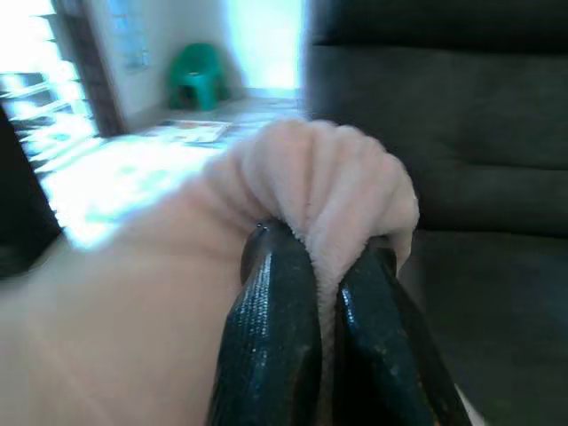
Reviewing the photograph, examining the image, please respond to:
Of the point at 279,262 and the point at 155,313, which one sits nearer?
the point at 279,262

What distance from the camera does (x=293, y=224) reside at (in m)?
0.08

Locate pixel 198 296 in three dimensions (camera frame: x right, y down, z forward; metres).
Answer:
(-0.025, 0.025, 0.101)

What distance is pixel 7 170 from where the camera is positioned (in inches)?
31.69

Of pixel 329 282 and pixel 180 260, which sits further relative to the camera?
pixel 180 260

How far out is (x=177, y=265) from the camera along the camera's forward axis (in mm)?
109

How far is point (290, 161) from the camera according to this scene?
87mm

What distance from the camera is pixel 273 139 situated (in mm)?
91

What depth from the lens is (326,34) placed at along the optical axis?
665 millimetres

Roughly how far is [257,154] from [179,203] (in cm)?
3.5

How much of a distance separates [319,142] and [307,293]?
4.4 cm

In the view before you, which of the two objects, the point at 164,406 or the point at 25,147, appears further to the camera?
the point at 25,147

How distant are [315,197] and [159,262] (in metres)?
0.06

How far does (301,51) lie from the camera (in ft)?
2.35

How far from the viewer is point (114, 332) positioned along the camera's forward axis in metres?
0.10

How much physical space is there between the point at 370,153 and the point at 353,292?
46 millimetres

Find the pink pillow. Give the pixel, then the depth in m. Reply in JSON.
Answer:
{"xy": [311, 177], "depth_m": 0.084}

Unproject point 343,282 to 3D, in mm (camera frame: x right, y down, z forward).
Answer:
(11, 14, 66)
